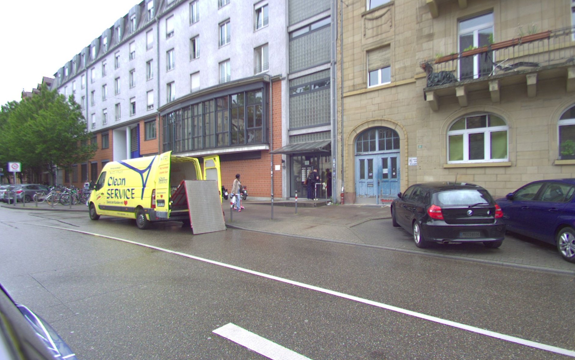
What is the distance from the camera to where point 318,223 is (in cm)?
1035

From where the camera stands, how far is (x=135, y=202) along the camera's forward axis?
10274 mm

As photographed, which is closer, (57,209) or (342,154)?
(342,154)

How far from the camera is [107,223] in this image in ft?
40.2

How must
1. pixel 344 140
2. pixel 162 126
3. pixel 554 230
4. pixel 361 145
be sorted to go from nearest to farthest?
pixel 554 230
pixel 344 140
pixel 361 145
pixel 162 126

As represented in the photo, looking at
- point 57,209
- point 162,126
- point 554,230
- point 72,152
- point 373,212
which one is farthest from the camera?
point 72,152

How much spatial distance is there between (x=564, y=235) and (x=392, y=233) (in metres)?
3.62

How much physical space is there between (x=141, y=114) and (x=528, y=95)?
1160 inches

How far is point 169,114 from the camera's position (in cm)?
2460

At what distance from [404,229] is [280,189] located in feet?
32.3

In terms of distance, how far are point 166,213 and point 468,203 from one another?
7.78 meters

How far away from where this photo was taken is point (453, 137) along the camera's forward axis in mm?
12388

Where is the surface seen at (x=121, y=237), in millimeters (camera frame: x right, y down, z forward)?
(-5999, 2013, 10833)

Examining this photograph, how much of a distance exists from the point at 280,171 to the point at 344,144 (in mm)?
4449

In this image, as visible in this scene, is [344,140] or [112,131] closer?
[344,140]

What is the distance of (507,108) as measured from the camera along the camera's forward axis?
35.3ft

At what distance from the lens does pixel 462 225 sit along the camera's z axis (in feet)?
20.0

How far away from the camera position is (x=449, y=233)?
6182 mm

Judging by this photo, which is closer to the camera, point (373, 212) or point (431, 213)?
point (431, 213)

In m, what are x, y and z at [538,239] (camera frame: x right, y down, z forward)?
(5.91, 1.36, 7.19)

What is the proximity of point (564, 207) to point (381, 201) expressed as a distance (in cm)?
864

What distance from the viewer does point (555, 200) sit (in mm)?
6075

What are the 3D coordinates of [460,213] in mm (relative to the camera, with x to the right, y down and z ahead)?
(3500, 652, 6163)
